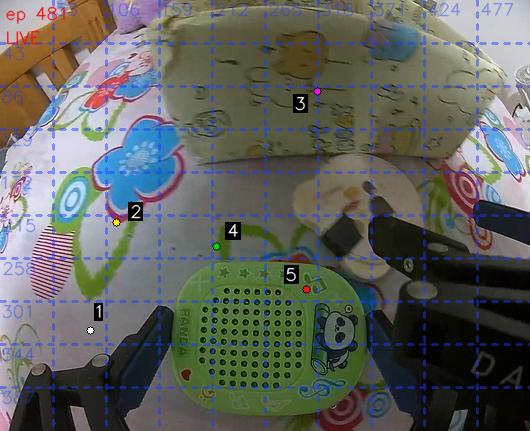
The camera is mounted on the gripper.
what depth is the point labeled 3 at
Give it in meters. Around 0.105 m.
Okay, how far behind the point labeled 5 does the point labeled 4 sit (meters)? 0.026 m more distance.
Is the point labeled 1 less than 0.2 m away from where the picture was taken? yes
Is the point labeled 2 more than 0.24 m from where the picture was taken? no
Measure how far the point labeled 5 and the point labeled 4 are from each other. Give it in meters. That's roughly 0.055 m.
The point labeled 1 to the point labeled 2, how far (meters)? It comes to 0.072 m.
